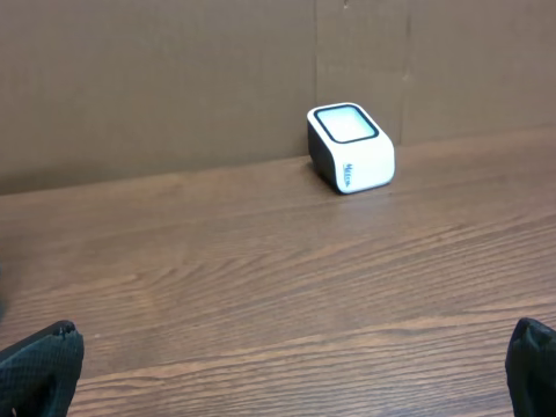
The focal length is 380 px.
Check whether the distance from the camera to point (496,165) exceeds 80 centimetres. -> No
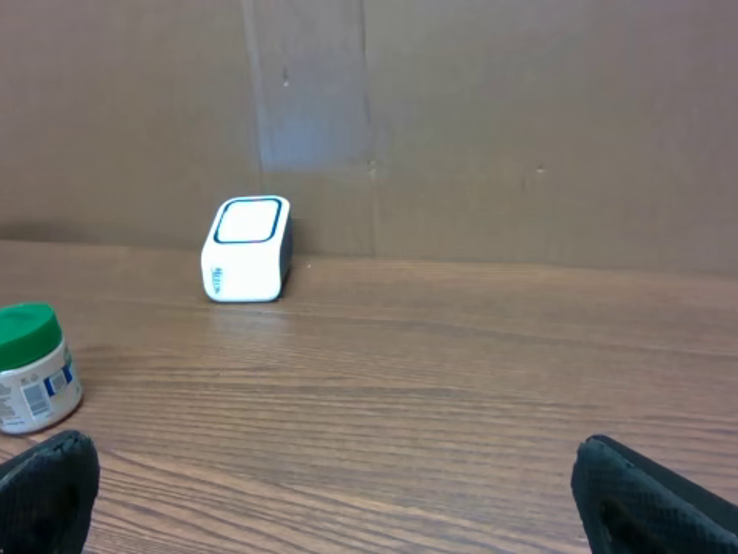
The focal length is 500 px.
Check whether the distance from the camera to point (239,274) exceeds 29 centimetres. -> Yes
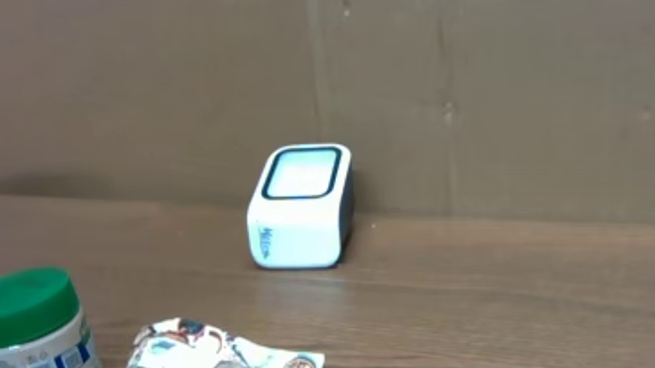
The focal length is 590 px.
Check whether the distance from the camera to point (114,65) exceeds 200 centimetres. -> No
